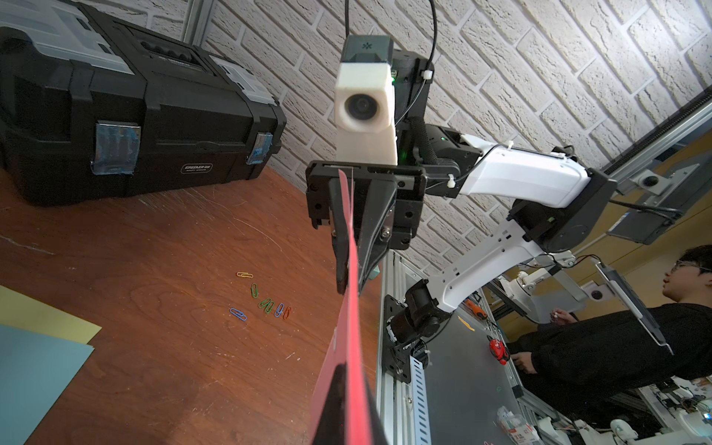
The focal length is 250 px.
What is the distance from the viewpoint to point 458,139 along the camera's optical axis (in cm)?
29.8

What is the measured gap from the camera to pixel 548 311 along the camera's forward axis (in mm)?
1365

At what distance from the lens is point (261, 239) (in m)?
0.51

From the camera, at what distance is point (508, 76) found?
22.02 inches

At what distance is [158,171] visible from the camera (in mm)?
396

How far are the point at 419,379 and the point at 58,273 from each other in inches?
23.47

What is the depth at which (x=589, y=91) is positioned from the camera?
21.74 inches

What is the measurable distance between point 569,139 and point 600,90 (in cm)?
10.1

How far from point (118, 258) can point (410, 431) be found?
20.49 inches

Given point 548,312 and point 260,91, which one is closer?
point 260,91

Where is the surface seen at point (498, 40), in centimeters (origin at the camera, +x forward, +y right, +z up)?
(53.3, 31.6, 37.6)

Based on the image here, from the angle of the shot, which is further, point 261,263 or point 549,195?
point 261,263

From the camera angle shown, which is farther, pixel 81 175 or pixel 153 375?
pixel 81 175

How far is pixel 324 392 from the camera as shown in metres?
0.11

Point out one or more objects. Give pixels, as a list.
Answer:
- light blue document (34,378)

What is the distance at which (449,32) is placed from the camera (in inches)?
21.20

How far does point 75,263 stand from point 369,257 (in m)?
0.37

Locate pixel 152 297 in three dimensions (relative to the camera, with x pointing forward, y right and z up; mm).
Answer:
(332, -263, -84)
